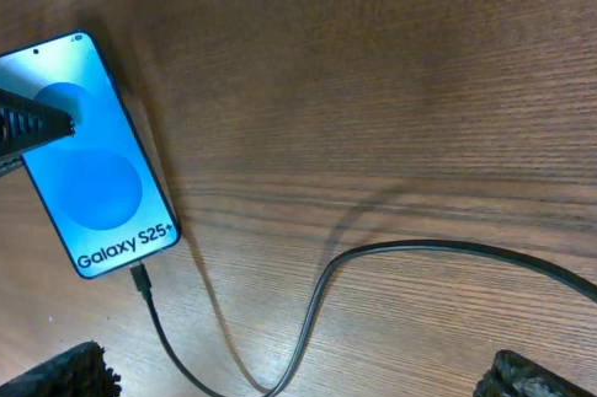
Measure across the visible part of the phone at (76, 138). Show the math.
Real size: about 15.7 cm
Edge pixels: (33, 45), (133, 261)
Size in pixels = sqrt((133 - 33)^2 + (261 - 45)^2) = 238 px
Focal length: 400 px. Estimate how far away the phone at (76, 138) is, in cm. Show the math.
Distance from the camera = focal length * real size / size in pixels = 400 * 15.7 / 238 = 26.4 cm
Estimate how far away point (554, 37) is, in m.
0.14
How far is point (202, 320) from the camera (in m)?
0.30
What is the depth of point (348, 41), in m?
0.19
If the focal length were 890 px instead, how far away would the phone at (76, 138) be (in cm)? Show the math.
Distance from the camera = focal length * real size / size in pixels = 890 * 15.7 / 238 = 58.7 cm
